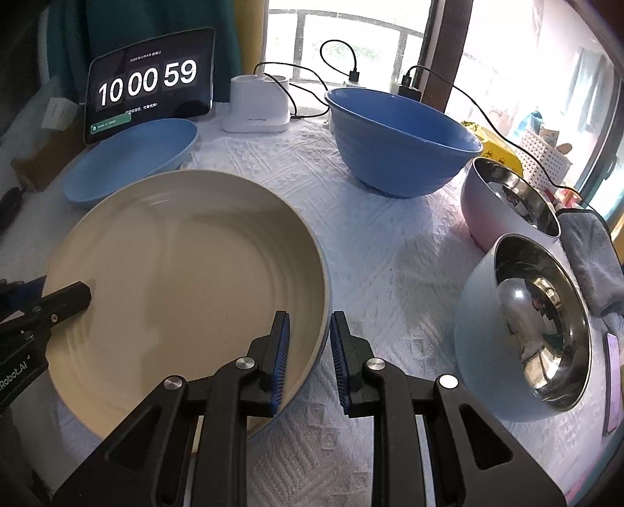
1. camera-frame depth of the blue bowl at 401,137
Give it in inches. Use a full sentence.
From the viewpoint of this photo, the blue bowl at 401,137 is 5.8 inches away.
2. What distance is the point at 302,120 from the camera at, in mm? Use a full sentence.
From where the picture was taken, the point at 302,120 is about 342 millimeters away.
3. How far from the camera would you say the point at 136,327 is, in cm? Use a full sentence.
The range from the camera to the point at 136,327 is 11.5 centimeters.
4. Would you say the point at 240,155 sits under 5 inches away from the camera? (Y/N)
N
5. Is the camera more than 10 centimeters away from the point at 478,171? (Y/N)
Y
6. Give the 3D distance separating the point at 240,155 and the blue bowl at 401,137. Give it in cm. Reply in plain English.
Straight-line distance, the point at 240,155 to the blue bowl at 401,137: 18.6 centimeters.
